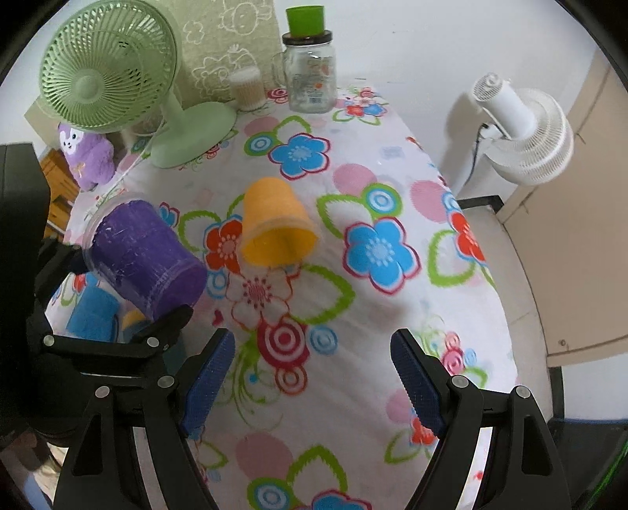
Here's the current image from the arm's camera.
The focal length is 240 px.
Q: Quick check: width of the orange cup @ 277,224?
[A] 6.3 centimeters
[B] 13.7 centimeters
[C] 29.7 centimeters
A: A
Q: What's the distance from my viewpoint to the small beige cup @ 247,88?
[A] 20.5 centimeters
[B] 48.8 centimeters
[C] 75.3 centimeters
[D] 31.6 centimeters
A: D
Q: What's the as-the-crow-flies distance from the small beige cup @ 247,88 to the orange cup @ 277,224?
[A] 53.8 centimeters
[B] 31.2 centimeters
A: B
